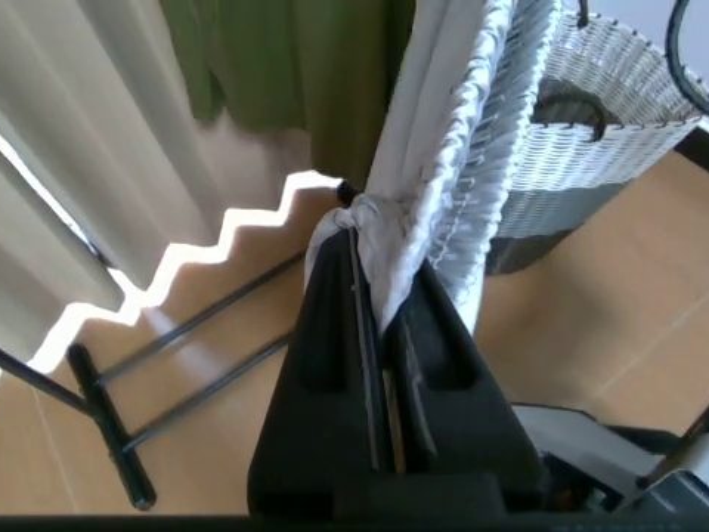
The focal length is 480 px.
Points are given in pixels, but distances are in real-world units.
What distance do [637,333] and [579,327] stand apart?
0.384 ft

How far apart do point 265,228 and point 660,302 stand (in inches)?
35.99

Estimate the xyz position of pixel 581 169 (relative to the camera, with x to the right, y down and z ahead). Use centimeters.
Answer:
(38.0, -16.4, 83.7)

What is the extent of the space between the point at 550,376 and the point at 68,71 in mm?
1011

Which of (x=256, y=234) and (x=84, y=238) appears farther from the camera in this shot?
(x=256, y=234)

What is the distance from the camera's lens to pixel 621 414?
95.9 cm

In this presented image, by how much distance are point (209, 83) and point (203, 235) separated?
0.416 metres

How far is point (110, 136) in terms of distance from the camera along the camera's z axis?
0.811 metres

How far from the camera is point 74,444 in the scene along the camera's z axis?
0.973 m

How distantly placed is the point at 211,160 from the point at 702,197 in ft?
3.802

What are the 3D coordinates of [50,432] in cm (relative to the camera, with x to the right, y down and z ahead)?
(-64.2, 35.1, 98.3)

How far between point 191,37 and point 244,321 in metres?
0.610

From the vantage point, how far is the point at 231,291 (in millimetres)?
1133

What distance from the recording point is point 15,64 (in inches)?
25.37

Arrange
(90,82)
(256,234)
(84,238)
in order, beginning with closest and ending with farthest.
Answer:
1. (90,82)
2. (84,238)
3. (256,234)

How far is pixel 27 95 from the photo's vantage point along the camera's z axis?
2.215 ft

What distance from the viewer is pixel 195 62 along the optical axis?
73.2 centimetres

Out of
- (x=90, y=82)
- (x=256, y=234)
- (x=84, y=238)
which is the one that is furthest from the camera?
(x=256, y=234)

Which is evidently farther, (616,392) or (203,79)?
(616,392)

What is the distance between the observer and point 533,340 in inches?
40.61

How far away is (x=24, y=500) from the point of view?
91.8 cm

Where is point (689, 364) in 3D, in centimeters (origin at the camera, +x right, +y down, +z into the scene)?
(67.2, 19.8, 100.6)

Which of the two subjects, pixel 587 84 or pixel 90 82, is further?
pixel 587 84
